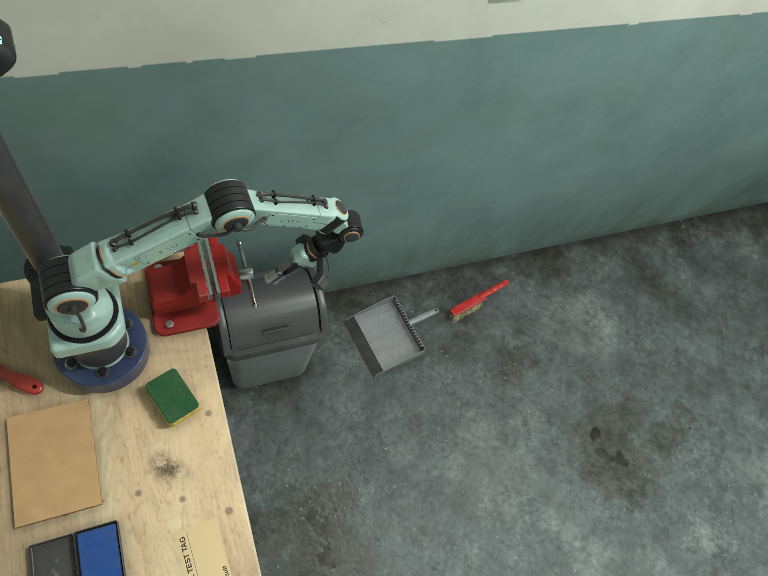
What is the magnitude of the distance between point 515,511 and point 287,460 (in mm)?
796

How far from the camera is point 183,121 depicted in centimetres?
140.0

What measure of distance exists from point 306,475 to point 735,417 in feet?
5.560

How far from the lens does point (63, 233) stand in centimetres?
161.4

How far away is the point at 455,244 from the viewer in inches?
94.74

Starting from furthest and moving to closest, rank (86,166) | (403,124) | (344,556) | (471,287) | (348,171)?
(471,287) > (344,556) > (348,171) > (403,124) > (86,166)

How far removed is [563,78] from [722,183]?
1.397m

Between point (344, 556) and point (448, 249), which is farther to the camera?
point (448, 249)

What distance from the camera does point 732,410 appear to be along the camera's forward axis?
251.5 centimetres

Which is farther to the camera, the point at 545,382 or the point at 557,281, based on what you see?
the point at 557,281

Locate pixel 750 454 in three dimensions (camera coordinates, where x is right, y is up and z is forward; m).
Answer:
(1.409, -0.640, 2.440)

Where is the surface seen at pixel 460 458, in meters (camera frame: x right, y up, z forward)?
(0.268, -0.597, 2.221)

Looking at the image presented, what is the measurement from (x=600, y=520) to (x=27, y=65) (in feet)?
7.007

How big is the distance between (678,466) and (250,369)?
1.610 m

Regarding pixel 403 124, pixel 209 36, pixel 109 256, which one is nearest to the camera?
pixel 109 256

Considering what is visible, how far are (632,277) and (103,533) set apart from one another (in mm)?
2299

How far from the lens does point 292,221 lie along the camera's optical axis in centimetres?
106.4

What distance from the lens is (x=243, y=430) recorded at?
212.8 cm

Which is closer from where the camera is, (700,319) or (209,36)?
(209,36)

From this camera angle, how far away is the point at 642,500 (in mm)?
2274

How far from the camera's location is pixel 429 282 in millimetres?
2529

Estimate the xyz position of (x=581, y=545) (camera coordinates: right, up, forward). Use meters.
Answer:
(0.672, -0.876, 2.160)

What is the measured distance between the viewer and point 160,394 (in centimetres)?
121.0
